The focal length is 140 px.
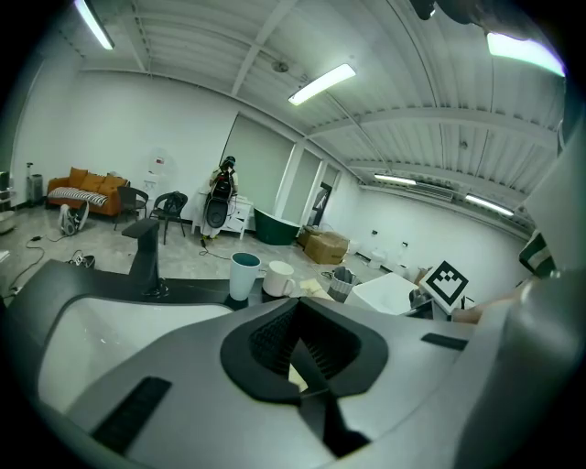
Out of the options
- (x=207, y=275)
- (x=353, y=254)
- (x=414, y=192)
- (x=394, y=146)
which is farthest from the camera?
(x=353, y=254)

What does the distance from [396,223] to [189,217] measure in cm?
574.9

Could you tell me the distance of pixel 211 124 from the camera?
2.05 meters

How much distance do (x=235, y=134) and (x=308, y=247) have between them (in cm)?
301.0

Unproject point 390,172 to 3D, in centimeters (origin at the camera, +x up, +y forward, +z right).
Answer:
(157.5, 303.9, 250.8)

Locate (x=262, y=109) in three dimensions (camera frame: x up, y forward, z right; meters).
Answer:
(2.522, 2.235, -0.663)

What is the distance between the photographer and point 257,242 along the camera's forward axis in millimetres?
2893

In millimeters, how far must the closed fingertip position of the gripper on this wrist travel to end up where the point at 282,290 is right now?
347

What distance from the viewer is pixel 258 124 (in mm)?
2592

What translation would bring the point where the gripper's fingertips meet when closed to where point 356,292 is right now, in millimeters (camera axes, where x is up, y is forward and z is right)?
(-426, 887, 484)

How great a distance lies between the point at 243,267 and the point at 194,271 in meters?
1.49

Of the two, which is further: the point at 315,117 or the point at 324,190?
the point at 324,190

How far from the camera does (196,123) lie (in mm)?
1884

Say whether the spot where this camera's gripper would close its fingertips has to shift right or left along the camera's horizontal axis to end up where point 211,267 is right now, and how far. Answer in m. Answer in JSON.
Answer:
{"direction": "left", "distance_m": 1.046}

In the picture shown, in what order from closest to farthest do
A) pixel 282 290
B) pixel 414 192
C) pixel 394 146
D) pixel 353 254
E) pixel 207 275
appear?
pixel 282 290
pixel 207 275
pixel 394 146
pixel 414 192
pixel 353 254

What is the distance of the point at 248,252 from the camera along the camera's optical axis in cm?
230.1

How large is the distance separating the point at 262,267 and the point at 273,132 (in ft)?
9.89

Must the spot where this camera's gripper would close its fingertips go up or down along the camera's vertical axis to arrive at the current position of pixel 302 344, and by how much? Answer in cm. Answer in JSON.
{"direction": "down", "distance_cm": 21.6}

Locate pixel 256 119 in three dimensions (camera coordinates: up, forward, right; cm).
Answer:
(249.3, 248.9, -83.5)

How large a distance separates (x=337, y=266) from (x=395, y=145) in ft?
9.60

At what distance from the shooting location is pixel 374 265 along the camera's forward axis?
12.723 feet

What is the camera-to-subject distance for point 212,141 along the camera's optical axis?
87.16 inches

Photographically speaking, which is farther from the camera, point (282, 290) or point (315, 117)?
point (315, 117)

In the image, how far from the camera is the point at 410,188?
3.39 metres

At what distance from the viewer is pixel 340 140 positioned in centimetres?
297.3

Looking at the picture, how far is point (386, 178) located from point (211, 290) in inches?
169.18

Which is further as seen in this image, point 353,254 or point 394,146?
point 353,254
